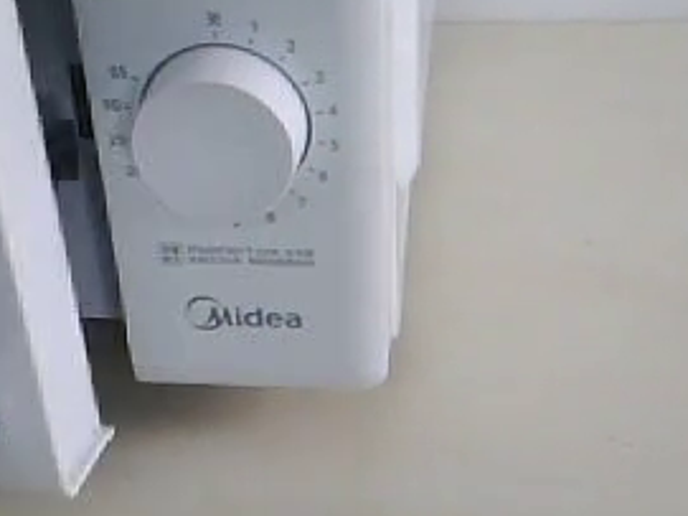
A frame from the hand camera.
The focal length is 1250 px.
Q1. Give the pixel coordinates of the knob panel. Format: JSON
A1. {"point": [222, 141]}

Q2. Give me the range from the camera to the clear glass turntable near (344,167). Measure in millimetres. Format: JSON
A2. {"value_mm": null}

